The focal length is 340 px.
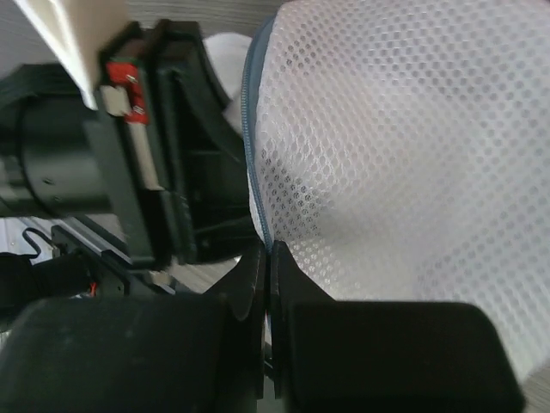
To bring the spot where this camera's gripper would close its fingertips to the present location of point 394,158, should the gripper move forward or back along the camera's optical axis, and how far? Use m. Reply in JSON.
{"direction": "back", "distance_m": 0.024}

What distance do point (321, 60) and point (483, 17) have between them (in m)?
0.061

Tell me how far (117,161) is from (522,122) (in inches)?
5.71

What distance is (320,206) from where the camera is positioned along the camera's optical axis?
131 mm

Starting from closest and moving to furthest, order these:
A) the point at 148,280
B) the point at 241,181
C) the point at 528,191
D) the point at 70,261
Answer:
the point at 528,191 → the point at 241,181 → the point at 148,280 → the point at 70,261

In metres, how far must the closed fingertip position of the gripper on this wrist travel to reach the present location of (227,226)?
0.030

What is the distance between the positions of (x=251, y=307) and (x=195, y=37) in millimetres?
108

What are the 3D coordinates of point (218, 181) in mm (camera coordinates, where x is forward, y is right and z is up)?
(154, -26, 11)

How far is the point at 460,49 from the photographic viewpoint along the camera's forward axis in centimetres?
12.4

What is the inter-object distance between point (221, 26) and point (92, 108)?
0.215 meters

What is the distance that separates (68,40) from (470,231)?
14.5 centimetres

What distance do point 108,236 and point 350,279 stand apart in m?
0.421

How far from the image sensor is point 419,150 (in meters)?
0.125

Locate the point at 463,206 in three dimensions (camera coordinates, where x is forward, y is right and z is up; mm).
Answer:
(125, 70, 0)

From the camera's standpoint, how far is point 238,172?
0.499ft

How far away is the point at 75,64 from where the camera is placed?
0.313 feet

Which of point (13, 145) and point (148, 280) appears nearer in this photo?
point (13, 145)

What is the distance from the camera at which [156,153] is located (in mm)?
120

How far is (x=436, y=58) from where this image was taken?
12.5 centimetres

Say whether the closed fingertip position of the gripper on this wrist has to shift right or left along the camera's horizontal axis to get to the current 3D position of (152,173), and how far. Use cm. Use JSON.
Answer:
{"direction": "left", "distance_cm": 4.4}

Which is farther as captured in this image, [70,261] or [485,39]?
[70,261]

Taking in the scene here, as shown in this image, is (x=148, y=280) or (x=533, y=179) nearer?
(x=533, y=179)

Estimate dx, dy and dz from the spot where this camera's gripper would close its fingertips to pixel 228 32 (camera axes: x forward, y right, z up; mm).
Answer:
(132, -38, 164)

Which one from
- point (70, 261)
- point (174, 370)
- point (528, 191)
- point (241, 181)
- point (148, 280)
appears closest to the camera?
point (174, 370)

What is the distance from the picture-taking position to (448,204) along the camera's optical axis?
12.6cm

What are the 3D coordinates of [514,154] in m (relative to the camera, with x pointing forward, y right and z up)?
(0.120, 0.086, 0.019)

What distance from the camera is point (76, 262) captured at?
1.564ft
